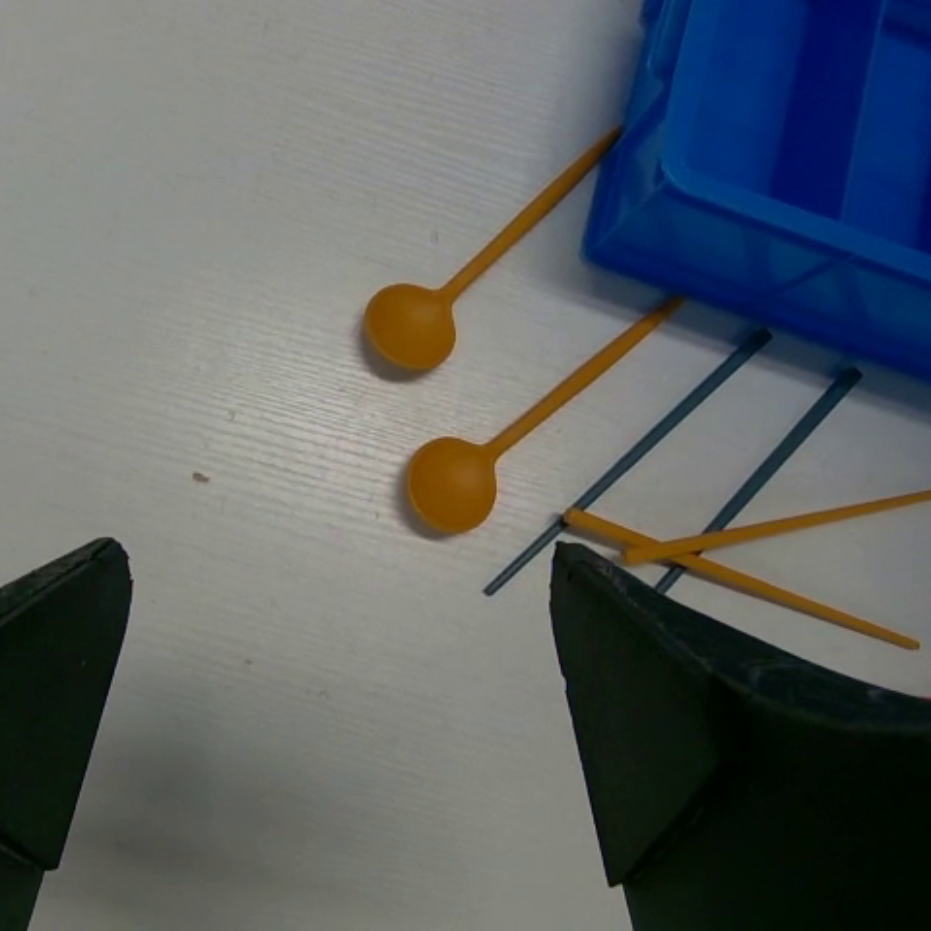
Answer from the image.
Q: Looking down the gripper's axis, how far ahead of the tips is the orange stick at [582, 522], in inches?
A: 4.5 inches.
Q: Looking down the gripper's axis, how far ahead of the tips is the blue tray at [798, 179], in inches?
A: 10.0 inches.
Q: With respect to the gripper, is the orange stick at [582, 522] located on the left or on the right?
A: Right.
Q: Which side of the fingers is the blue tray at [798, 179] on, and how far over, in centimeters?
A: Right: 21.0 centimeters.
